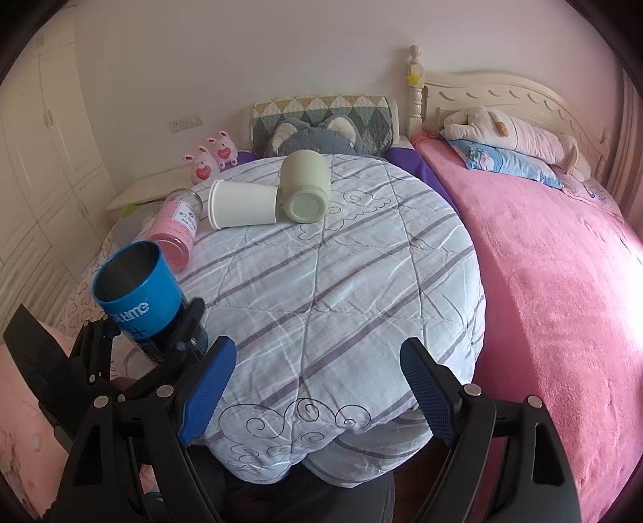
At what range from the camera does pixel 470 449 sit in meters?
0.046

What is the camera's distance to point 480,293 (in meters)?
0.266

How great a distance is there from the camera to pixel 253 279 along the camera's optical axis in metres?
0.269

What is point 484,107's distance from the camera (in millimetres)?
784

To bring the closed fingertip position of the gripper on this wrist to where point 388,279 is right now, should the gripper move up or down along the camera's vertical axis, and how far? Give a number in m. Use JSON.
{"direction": "up", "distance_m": 0.033}

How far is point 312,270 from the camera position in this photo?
0.270 metres

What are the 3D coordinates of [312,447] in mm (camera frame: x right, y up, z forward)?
(-4, -163, 195)

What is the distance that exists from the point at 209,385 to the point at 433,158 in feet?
3.528

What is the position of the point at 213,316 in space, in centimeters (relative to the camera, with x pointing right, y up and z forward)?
(-10.6, -4.2, 23.7)

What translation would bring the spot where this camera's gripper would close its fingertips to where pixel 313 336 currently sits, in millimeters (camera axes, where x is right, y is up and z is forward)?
(-4, -16, 83)

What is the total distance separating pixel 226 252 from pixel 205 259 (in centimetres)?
3.0

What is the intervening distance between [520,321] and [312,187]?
1.491ft

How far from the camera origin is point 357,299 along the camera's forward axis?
0.235 metres

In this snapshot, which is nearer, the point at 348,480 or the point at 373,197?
the point at 348,480

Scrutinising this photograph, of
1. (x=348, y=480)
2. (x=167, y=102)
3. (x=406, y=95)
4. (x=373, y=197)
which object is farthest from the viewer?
(x=167, y=102)

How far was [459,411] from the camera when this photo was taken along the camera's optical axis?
0.064 m

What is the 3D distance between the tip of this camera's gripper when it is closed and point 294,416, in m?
0.086

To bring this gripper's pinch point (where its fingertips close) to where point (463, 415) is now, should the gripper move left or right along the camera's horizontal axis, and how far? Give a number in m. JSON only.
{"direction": "right", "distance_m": 0.048}

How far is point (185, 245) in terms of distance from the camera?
27.0cm

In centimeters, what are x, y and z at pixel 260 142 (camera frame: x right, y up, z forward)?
(-26.5, 62.9, 103.3)

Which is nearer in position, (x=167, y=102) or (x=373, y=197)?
(x=373, y=197)

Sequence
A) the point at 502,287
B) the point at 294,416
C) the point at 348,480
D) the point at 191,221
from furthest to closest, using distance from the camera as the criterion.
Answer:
the point at 502,287, the point at 191,221, the point at 348,480, the point at 294,416

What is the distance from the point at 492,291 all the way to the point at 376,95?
1053mm

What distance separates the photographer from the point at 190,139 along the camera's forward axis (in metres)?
1.238

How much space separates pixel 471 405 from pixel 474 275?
242 millimetres

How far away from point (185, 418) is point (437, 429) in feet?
0.285

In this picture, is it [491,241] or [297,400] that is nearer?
[297,400]
